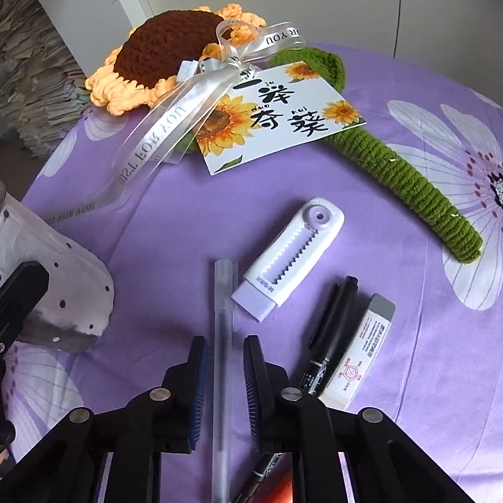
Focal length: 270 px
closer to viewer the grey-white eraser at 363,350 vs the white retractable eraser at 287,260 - The grey-white eraser
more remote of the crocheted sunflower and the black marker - The crocheted sunflower
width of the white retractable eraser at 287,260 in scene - 2.5 centimetres
